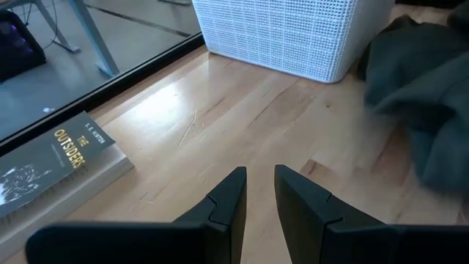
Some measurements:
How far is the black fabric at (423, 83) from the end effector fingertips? Approximately 20.5 cm
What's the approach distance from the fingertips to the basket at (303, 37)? Approximately 26.3 cm
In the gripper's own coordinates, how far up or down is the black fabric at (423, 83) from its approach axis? 2.5 cm up
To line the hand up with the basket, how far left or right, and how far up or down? 8.4 cm to the right; 6.9 cm up
